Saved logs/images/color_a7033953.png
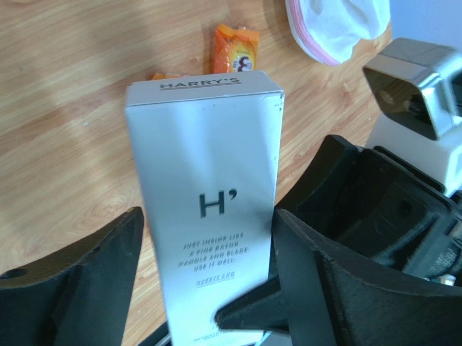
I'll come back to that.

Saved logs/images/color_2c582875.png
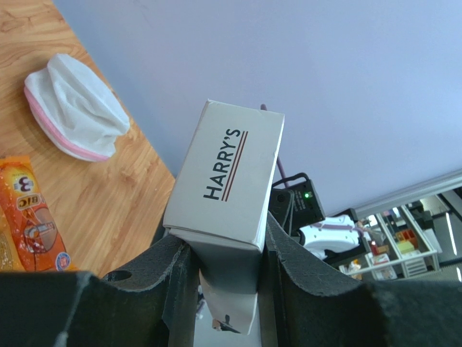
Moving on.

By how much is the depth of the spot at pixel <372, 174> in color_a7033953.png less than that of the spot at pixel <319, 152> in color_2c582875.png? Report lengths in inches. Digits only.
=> 24.8
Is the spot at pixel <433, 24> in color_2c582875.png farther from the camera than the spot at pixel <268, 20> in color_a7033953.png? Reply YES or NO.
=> YES.
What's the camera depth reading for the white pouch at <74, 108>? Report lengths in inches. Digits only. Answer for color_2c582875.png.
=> 18.1
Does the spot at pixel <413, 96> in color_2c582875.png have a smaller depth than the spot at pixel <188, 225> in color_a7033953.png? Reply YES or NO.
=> NO.
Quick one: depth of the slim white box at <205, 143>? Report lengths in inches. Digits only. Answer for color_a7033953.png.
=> 4.6
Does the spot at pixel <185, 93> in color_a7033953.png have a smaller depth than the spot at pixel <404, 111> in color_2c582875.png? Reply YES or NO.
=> YES.
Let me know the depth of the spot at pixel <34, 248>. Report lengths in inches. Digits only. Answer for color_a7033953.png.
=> 10.5
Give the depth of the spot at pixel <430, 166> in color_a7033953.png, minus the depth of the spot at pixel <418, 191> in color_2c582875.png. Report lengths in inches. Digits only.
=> -26.9
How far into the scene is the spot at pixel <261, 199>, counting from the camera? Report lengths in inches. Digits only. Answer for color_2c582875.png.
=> 3.8
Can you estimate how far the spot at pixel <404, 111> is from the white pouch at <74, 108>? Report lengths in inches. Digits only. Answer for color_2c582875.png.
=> 27.8
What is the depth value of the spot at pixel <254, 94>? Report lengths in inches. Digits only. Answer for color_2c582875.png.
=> 29.1
